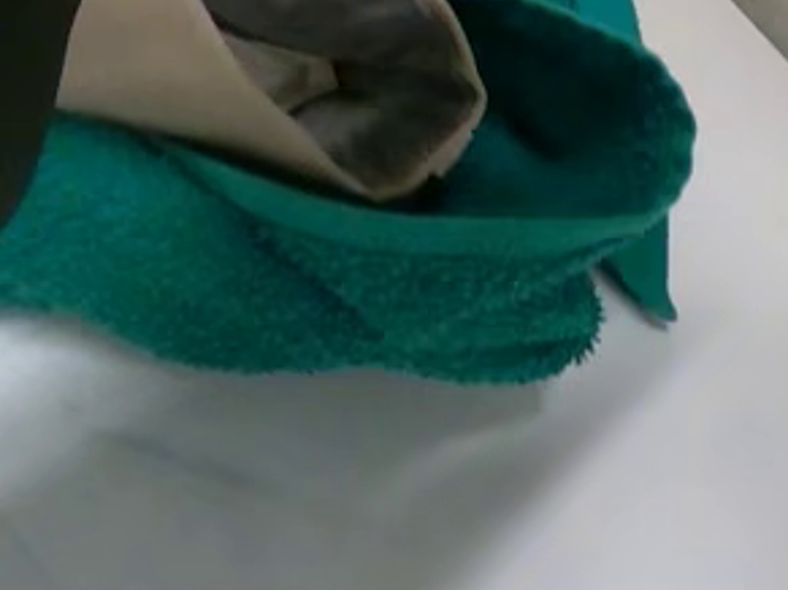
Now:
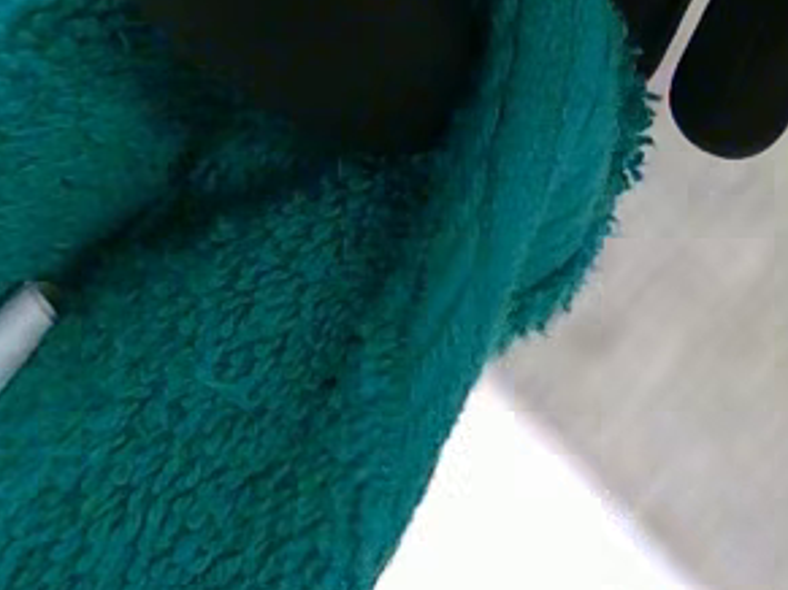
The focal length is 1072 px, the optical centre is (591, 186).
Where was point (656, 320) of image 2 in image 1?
out of view
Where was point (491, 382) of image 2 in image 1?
[767, 36]
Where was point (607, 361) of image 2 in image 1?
out of view
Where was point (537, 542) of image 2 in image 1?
out of view
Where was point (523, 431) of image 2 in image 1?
out of view
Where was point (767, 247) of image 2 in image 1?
out of view
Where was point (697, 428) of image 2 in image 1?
out of view
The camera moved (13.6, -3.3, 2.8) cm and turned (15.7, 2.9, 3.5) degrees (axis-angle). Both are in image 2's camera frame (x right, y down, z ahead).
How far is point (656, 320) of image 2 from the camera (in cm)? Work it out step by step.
Match in image 1: out of view, so can't triangulate
Estimated depth: about 60.8 cm
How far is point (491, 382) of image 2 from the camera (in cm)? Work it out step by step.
Match in image 1: (767, 36)
Lens distortion: small
With the camera's turn undone = (767, 36) rotated by (-15.7, -2.9, -3.5) degrees = (711, 323)
Parallax in x = 711 - 491 = 220 px
Pixels from centre = 711 - 591 = 120 px
Depth = (focal length * move right - pixels from centre * move ahead) / parallax = (1072 * 13.6 - 120 * 2.8) / 220 = (14579.2 - 336) / 220 = 14243.2 / 220 = 64.7 cm
